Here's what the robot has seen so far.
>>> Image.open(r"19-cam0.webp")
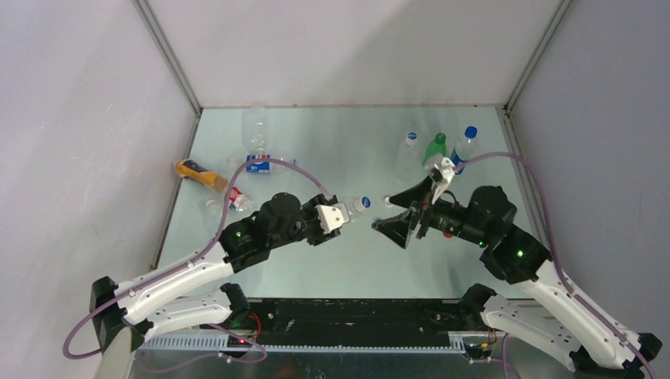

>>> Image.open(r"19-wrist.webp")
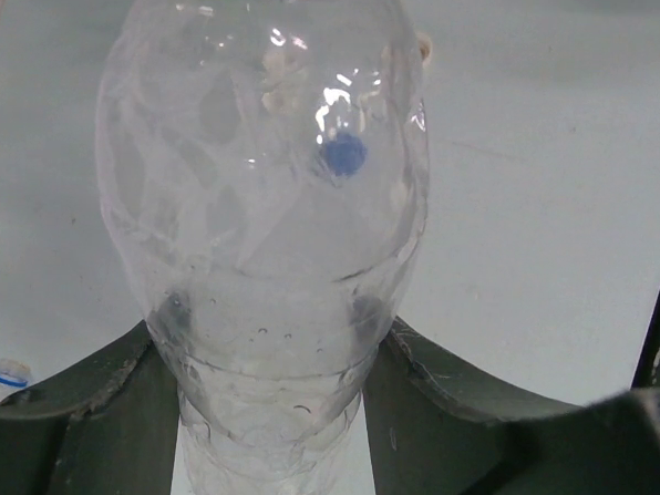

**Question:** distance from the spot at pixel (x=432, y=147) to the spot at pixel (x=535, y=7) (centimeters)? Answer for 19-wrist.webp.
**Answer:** 12.7 cm

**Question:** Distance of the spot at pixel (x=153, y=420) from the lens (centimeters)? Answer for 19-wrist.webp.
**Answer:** 9.5 cm

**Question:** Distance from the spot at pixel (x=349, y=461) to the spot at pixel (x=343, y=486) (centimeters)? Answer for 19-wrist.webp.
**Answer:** 1.7 cm

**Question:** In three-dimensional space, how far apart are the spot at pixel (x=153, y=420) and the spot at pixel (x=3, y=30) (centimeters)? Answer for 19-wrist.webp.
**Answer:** 63.5 cm

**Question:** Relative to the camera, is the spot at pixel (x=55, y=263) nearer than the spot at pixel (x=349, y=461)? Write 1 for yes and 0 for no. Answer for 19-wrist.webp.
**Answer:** 0

